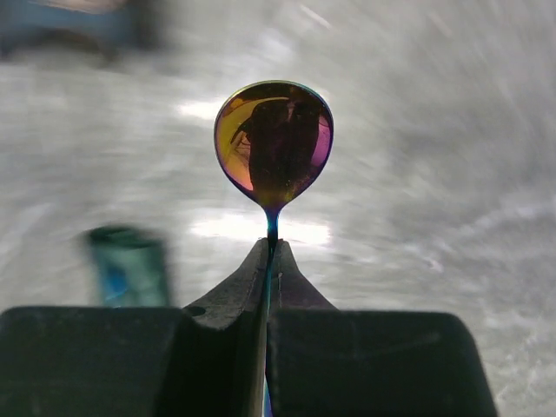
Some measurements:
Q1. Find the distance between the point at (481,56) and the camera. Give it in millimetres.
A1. Around 197mm

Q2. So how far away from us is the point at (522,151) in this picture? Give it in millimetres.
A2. Around 202mm

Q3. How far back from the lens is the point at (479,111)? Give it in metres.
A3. Around 0.204m

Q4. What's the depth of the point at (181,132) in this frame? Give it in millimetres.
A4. Around 278mm

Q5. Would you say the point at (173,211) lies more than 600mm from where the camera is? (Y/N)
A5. N

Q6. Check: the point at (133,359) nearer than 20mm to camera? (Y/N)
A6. N

